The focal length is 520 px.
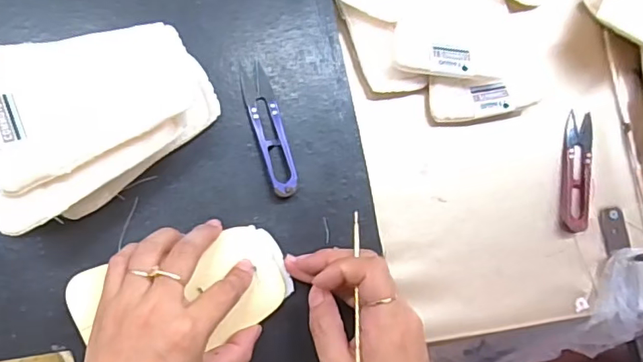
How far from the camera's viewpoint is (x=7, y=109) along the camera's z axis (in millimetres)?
288

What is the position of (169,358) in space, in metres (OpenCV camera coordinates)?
(-0.084, 0.098, 0.275)

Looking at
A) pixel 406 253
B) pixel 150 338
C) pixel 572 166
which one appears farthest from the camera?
pixel 572 166

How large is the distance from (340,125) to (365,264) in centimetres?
12.5

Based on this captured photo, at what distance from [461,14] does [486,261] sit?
7.70 inches

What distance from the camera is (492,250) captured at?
0.440 meters

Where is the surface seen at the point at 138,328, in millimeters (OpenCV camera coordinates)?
(-103, 83, 279)

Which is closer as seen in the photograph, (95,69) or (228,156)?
(95,69)

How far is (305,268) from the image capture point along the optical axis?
1.150 feet

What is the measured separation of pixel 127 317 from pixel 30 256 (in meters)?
0.101

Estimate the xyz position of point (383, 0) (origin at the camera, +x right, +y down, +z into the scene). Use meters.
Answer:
(0.045, -0.138, 0.425)

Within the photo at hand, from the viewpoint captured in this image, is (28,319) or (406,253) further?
(406,253)

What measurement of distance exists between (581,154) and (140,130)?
1.170 ft

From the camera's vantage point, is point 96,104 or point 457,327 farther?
point 457,327

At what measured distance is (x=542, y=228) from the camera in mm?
454

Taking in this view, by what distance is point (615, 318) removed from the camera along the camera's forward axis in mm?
445

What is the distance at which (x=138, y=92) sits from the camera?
0.318m

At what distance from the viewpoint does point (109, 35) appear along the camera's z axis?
0.316m

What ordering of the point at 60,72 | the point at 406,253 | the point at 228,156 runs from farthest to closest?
the point at 406,253, the point at 228,156, the point at 60,72

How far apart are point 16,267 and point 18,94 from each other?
0.387ft

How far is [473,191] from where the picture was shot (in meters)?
0.440

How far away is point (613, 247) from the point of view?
1.520 feet

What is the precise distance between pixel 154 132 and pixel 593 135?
1.185 feet
